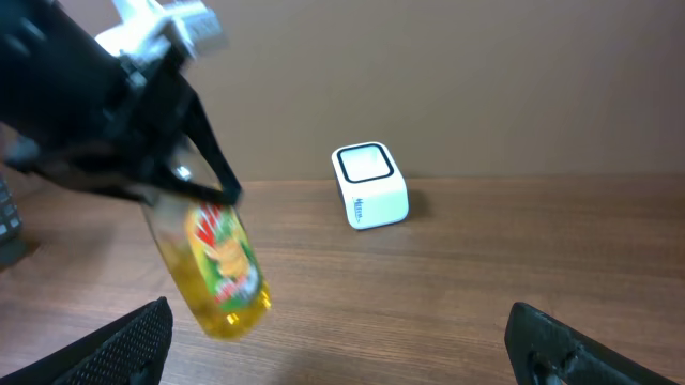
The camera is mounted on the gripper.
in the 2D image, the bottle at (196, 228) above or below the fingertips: above
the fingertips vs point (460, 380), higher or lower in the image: higher
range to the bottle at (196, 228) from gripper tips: 6 inches
